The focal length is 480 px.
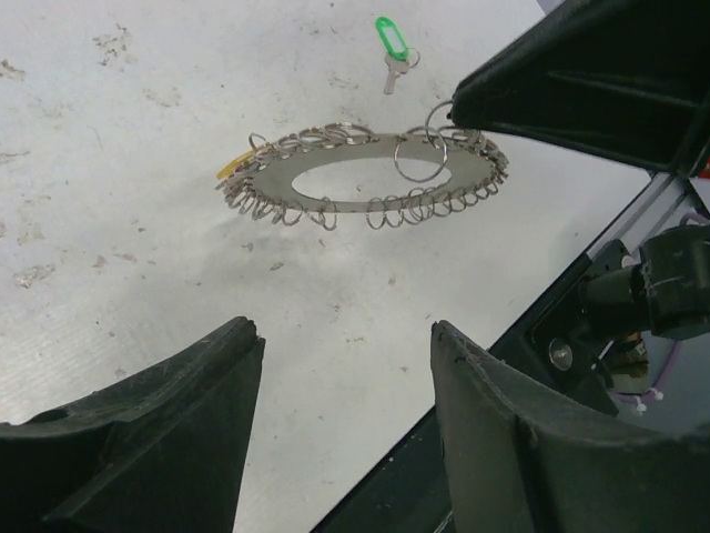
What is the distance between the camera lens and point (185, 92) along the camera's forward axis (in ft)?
1.16

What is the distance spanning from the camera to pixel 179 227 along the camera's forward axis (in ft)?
1.06

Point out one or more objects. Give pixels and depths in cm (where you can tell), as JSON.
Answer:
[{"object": "green key", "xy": [393, 38], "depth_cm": 46.9}, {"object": "ring", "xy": [381, 179]}]

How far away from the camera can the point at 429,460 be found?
0.36m

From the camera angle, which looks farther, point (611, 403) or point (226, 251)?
point (611, 403)

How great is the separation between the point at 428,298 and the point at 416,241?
0.05m

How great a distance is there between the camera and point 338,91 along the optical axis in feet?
1.38

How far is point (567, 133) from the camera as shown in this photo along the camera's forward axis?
17.2 centimetres

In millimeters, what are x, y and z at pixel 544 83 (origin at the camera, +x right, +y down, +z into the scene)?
(65, -63, 165)

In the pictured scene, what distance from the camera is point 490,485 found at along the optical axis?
7.8 centimetres

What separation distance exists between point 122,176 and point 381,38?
0.28 metres

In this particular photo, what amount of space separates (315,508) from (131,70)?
0.33 meters

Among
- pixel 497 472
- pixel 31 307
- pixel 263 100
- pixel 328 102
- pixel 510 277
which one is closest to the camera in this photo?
pixel 497 472

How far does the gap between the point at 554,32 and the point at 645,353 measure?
463 mm

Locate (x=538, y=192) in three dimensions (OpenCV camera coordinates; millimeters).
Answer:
(194, -77, 503)

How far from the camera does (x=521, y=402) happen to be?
8.1 cm

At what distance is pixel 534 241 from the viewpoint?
0.48m

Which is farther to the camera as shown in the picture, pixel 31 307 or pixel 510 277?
pixel 510 277
